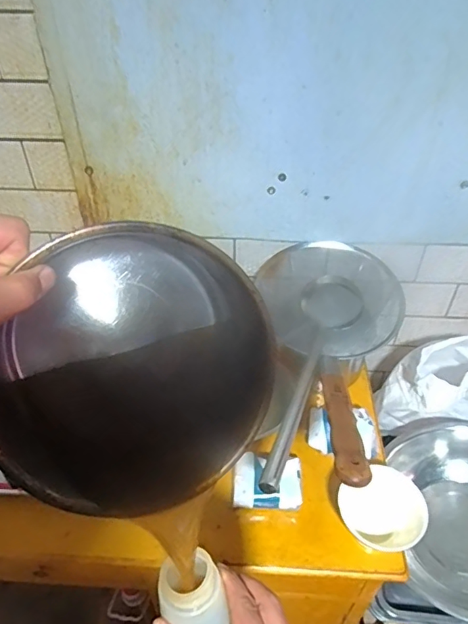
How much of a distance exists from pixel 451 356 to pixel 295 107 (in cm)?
70.1

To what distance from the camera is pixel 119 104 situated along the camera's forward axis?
0.86 m

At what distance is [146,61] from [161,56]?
2.9cm

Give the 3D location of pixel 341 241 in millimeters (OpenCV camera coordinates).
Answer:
(233, -153, 1030)

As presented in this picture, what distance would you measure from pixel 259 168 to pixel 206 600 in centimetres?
75.2

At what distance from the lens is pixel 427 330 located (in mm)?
1206

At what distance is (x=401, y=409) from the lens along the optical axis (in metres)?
1.09

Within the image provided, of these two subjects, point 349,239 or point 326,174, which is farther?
point 349,239

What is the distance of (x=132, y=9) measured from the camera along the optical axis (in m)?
0.75

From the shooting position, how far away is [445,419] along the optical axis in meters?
1.11

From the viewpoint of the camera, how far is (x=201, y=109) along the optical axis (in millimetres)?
850

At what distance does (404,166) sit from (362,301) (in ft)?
0.89

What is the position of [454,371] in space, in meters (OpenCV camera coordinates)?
(0.545, 0.146, 1.179)

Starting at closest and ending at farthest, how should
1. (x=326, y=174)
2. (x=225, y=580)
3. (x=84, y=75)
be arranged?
(x=225, y=580), (x=84, y=75), (x=326, y=174)

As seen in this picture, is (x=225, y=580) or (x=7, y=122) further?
(x=7, y=122)

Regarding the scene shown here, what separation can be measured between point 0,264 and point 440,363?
112.3 cm

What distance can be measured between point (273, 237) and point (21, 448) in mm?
738

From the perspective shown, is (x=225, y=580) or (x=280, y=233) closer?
(x=225, y=580)

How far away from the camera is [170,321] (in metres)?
0.43

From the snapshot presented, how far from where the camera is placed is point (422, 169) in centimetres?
92.0

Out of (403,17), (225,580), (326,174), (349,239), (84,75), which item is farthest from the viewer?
(349,239)

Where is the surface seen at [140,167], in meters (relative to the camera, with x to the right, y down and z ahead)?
(-0.187, -0.289, 0.952)

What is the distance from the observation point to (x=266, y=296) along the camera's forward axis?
107.7 cm
